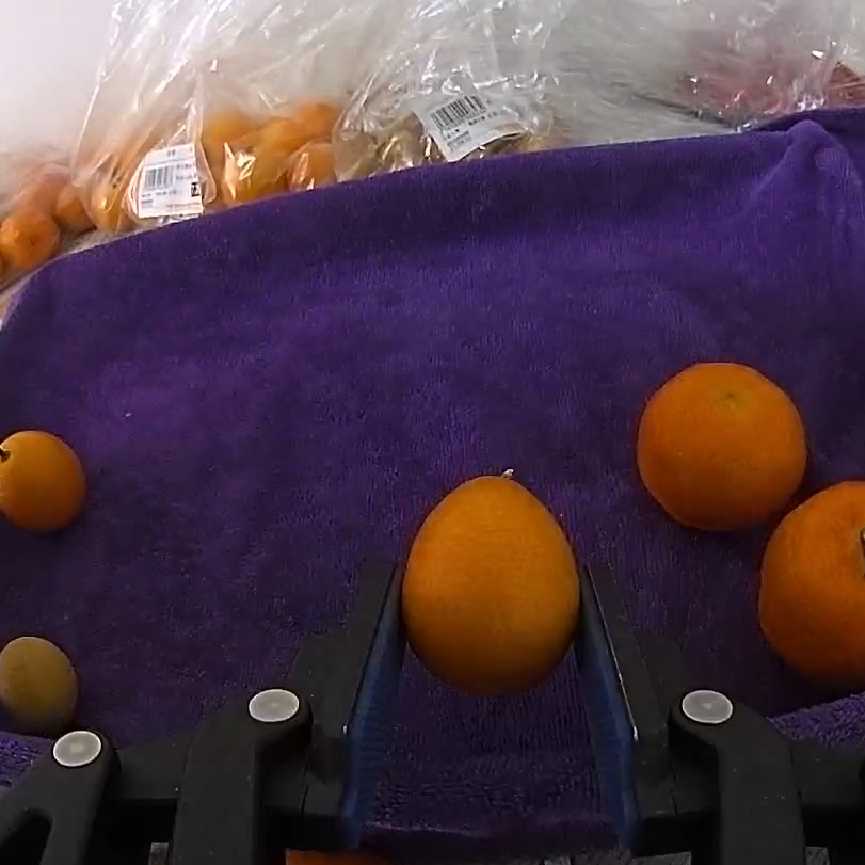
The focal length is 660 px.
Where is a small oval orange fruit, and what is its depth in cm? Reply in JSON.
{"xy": [492, 583], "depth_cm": 10.3}
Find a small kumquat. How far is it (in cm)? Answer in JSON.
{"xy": [36, 480], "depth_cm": 16.1}
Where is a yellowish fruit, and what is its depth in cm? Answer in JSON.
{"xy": [33, 683], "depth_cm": 12.0}
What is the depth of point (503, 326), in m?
0.209
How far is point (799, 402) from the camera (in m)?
0.170
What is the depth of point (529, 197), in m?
0.228
